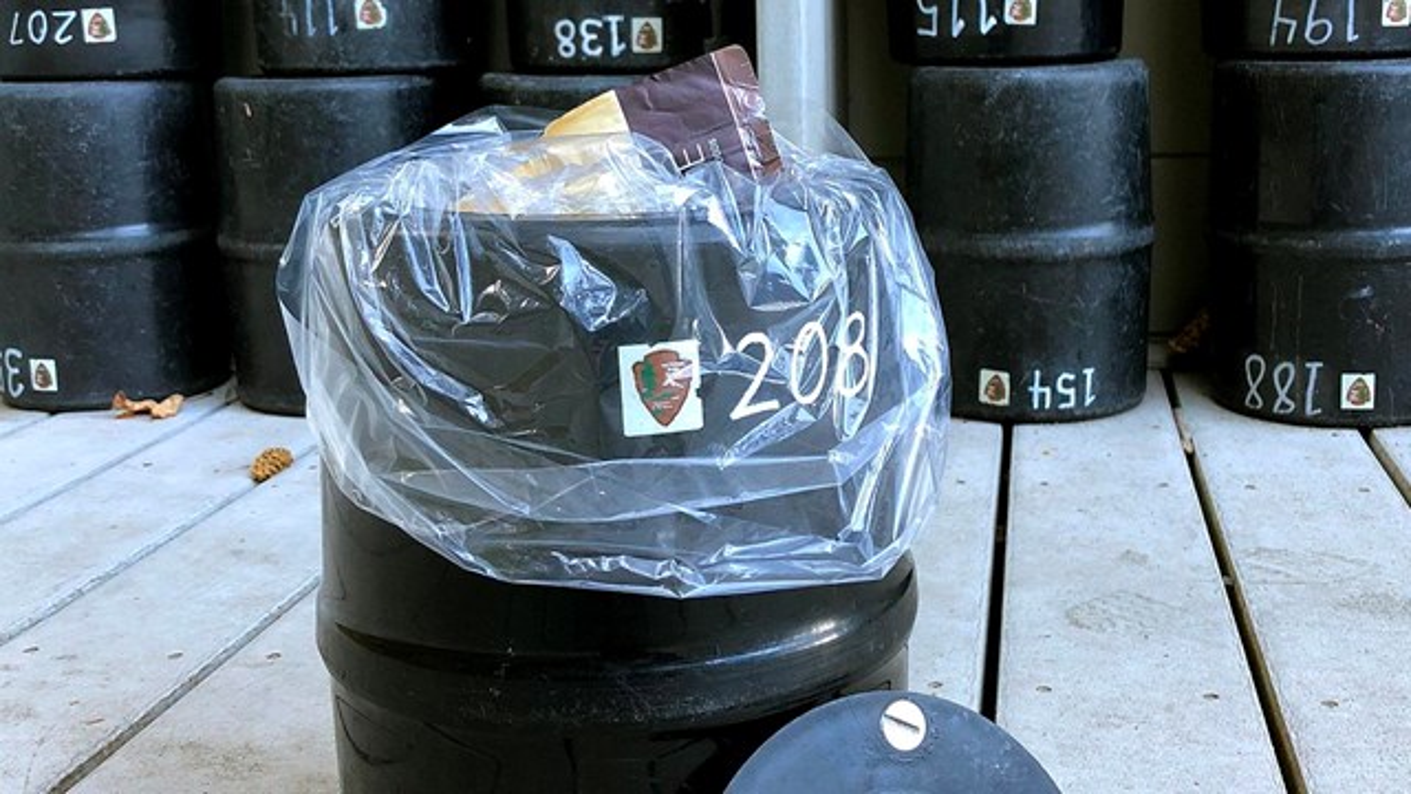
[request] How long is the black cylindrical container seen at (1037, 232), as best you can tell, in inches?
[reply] 11.4in.
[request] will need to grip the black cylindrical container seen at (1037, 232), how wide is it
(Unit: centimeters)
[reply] 18.8cm.
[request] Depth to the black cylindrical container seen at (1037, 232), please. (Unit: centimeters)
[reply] 215.0cm.
